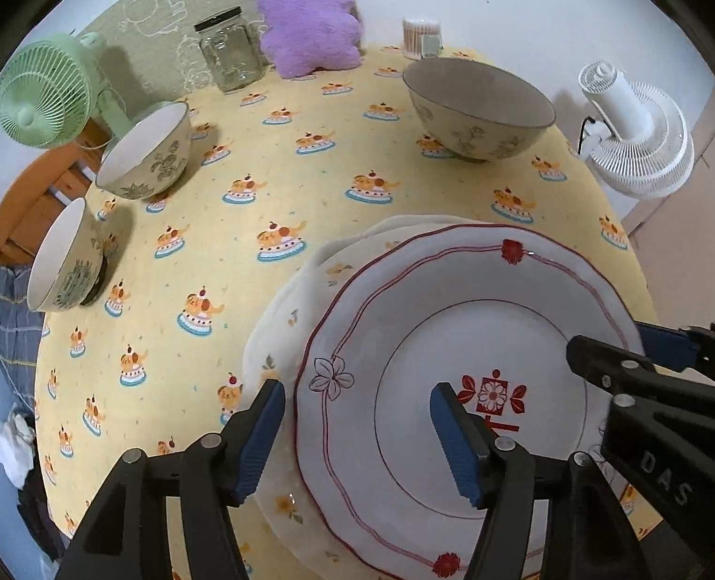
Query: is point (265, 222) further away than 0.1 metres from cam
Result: Yes.
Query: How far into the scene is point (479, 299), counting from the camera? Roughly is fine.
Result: 0.13 metres.
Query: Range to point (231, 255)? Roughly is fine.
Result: 0.21 metres.
